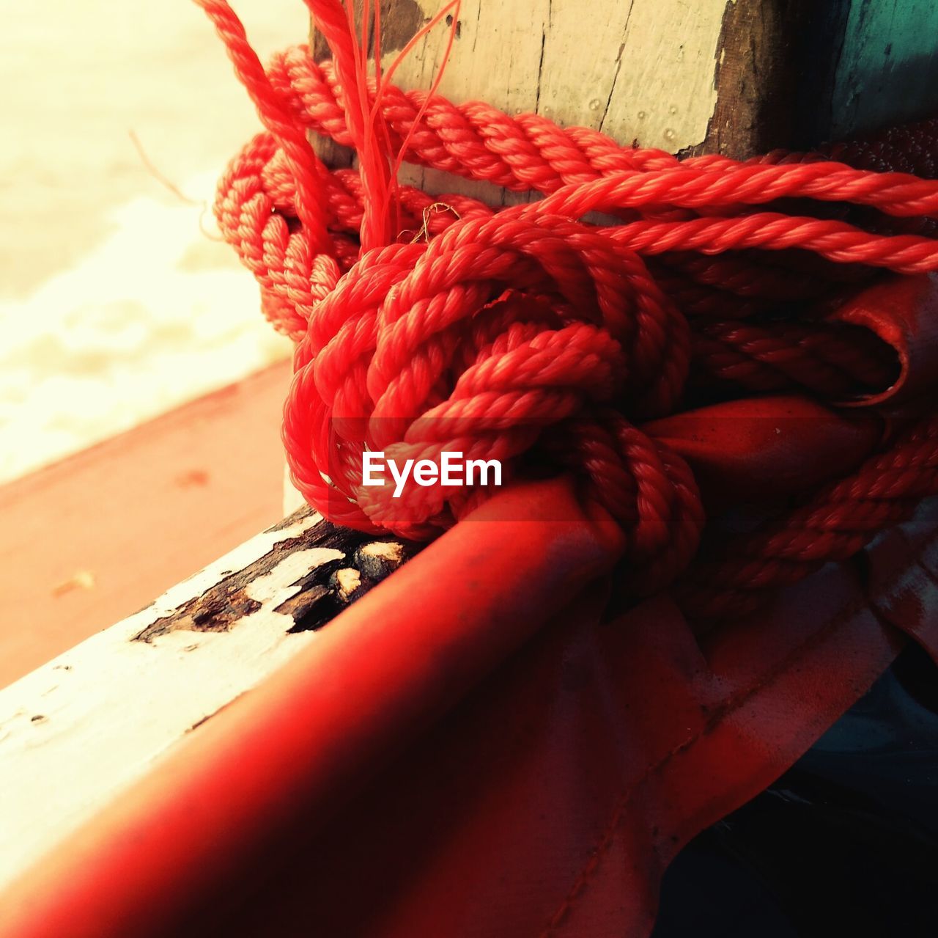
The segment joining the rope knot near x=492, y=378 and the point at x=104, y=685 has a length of 11cm.
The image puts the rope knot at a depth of 29cm.
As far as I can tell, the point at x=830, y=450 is 31cm from the camera.
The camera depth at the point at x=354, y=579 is 32cm.
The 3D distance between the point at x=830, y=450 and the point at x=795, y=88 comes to 8cm.
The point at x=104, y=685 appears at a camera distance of 29cm.
